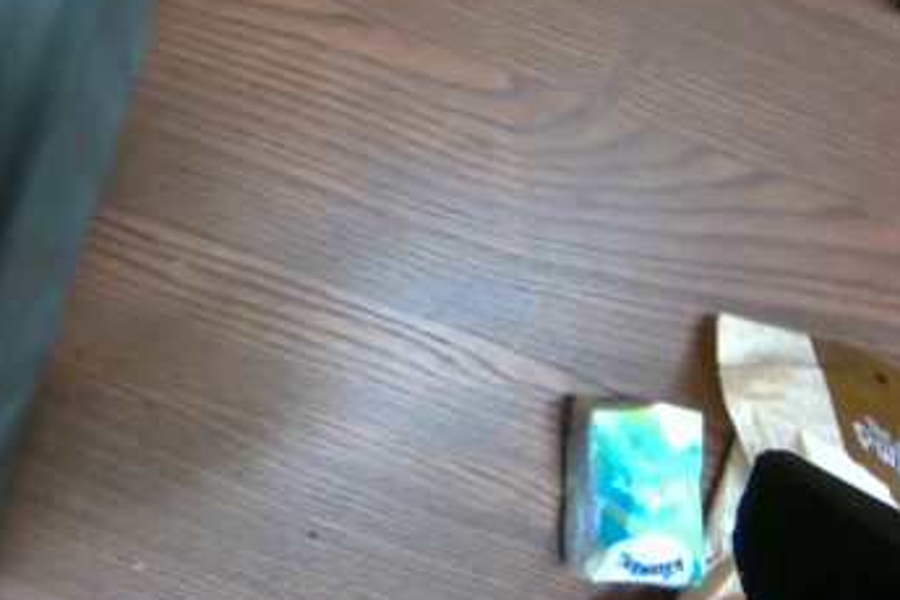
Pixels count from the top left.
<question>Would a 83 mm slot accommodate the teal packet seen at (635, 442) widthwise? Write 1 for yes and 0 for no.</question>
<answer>1</answer>
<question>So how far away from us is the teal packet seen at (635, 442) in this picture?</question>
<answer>The range from the camera to the teal packet seen at (635, 442) is 0.352 m.</answer>
